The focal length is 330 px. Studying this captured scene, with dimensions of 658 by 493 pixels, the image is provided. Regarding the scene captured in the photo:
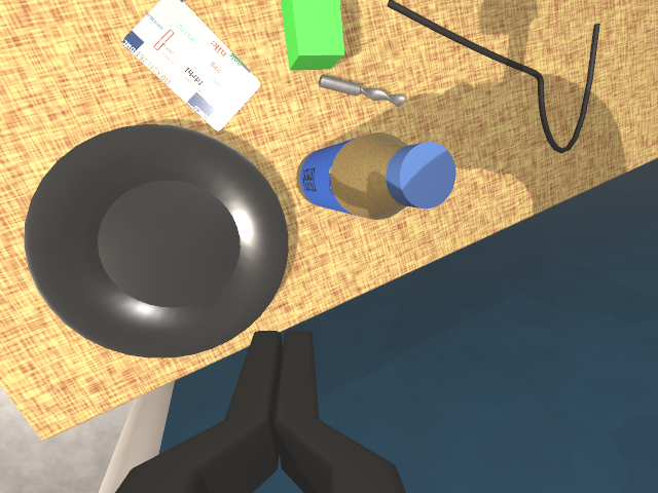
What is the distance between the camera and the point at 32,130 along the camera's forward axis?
8.95 inches

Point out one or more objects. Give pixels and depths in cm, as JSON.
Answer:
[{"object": "block", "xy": [313, 33], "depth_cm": 24.0}, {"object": "plate", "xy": [156, 240], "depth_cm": 26.1}, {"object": "bottle", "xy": [376, 176], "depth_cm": 16.6}, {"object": "card", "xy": [192, 62], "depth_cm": 24.9}]

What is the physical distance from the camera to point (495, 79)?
1.105 ft

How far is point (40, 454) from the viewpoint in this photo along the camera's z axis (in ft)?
3.380

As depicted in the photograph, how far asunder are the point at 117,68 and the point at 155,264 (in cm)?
14.7

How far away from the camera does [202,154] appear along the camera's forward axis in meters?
0.253

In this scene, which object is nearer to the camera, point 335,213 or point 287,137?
point 287,137

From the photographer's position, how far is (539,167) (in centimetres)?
37.7

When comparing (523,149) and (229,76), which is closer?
(229,76)

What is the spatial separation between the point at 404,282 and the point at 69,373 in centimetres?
58.8

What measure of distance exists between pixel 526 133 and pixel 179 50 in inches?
13.89

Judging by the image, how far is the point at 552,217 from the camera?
0.797m

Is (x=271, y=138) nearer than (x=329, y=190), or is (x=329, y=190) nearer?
(x=329, y=190)

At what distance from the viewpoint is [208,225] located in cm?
27.1

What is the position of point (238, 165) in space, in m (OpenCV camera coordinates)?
(-0.073, -0.065, 0.261)

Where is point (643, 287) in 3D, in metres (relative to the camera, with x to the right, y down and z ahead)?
(0.456, 0.059, 0.474)

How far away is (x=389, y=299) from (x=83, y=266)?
53.2 centimetres

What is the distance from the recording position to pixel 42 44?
221mm
